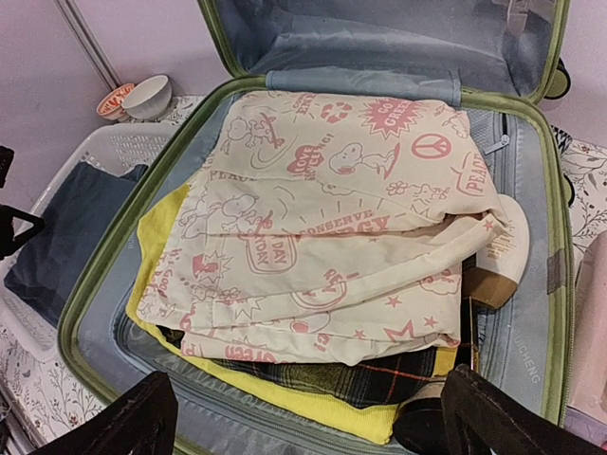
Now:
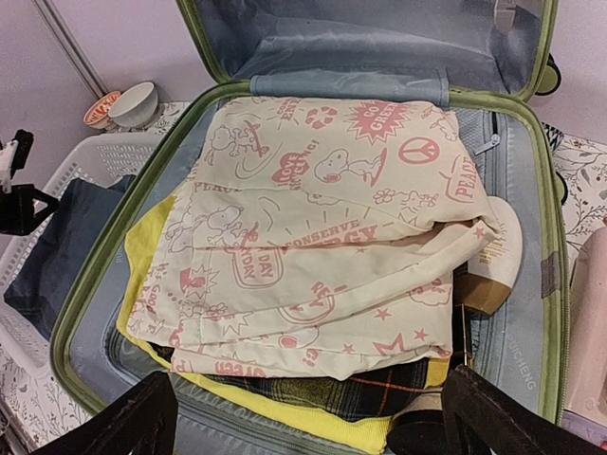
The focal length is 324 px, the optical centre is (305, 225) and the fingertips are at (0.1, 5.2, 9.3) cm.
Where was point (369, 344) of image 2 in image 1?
[380, 330]
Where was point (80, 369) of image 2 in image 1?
[87, 352]
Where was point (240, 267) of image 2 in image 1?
[253, 254]
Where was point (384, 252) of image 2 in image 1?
[395, 242]
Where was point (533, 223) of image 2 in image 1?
[540, 222]
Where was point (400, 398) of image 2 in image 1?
[408, 386]
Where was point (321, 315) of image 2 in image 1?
[333, 301]
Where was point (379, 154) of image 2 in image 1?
[393, 149]
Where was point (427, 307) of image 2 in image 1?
[436, 296]
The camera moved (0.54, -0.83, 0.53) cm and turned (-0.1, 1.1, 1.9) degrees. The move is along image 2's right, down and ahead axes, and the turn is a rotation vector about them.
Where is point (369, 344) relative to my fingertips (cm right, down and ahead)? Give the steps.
In image 1: (380, 330)
Lens distortion: too large to triangulate
Estimated depth ≈ 17.1 cm
Right of the camera ≈ 3.6 cm
Down from the camera ≈ 6.7 cm
Offset = (right, down, depth) - fingertips = (3.6, 6.7, 17.1) - (0.1, 5.2, 9.3) = (3.5, 1.5, 7.8) cm
Between the fingers? no
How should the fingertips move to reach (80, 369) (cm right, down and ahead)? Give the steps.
In image 1: (87, 352)
Lens distortion: too large to triangulate
Estimated depth ≈ 23.2 cm
Right of the camera ≈ -21.2 cm
Down from the camera ≈ 13.5 cm
Offset = (right, down, depth) - fingertips = (-21.2, 13.5, 23.2) - (0.1, 5.2, 9.3) = (-21.3, 8.3, 13.9) cm
Between the fingers? no
